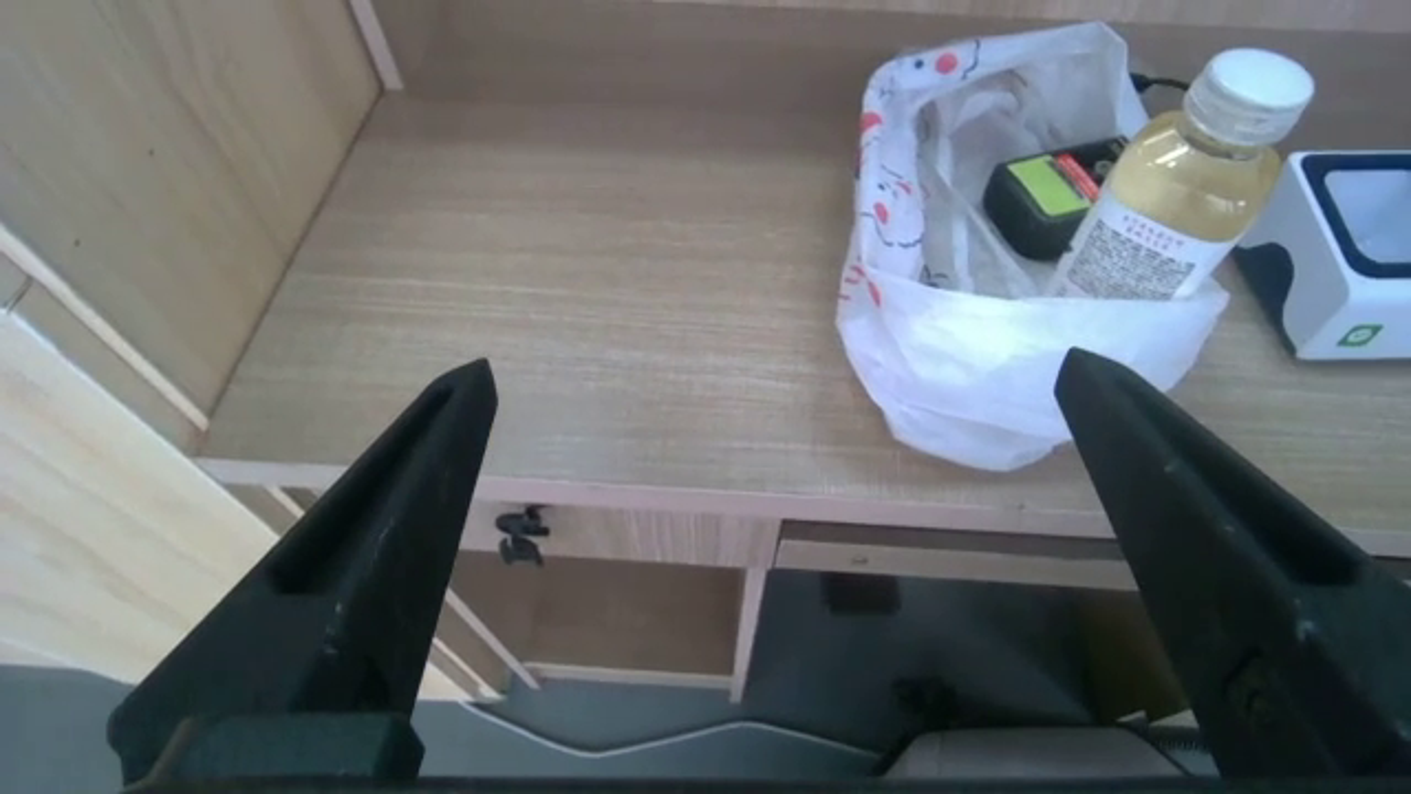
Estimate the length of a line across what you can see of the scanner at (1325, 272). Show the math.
True span ≈ 12.4 cm
Endpoints: (1325, 151), (1325, 360)
Span in the image = 360 - 151 = 209 px
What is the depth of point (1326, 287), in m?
0.41
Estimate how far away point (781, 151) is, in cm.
53.1
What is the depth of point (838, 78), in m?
0.58
